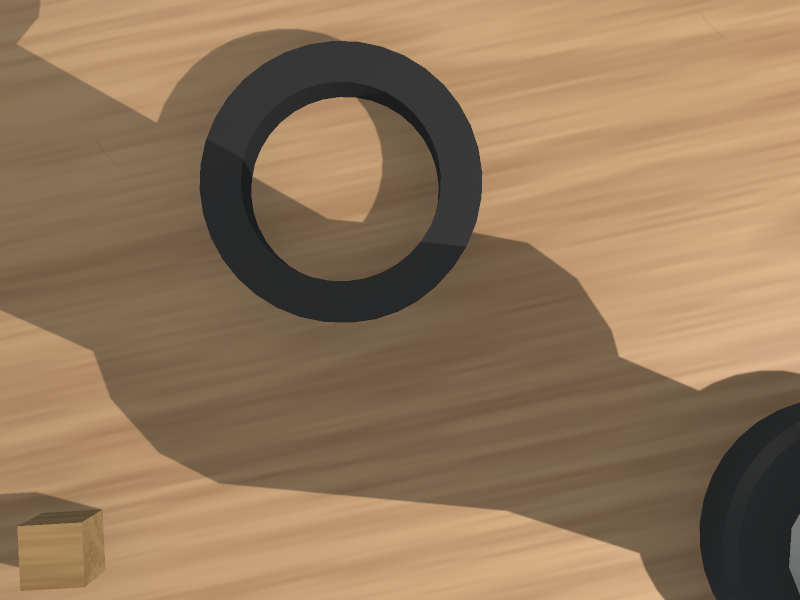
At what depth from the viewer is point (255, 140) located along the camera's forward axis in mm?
361

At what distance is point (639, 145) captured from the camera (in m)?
0.376

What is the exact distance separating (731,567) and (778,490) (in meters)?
0.033

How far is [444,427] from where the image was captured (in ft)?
1.225

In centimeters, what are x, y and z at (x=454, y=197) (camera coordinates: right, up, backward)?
(2.1, 3.9, -35.2)

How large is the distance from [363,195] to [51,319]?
0.136 meters

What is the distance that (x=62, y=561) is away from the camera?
34.9 cm

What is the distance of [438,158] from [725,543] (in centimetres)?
17.8

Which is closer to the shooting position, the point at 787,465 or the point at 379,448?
the point at 787,465

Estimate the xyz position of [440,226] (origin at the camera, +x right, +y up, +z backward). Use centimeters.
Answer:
(1.5, 2.8, -35.1)

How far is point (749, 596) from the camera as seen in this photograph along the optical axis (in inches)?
13.25

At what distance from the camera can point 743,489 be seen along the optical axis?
1.115 feet

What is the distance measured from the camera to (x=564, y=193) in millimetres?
376

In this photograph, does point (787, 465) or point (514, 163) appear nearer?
point (787, 465)

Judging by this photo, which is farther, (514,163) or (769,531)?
(514,163)

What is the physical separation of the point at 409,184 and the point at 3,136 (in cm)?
16.6

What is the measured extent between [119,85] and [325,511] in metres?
0.192

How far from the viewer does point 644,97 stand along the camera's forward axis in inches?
14.82

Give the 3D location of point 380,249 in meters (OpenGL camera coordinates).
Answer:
(-0.008, 0.020, -0.375)

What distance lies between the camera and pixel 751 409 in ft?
1.224
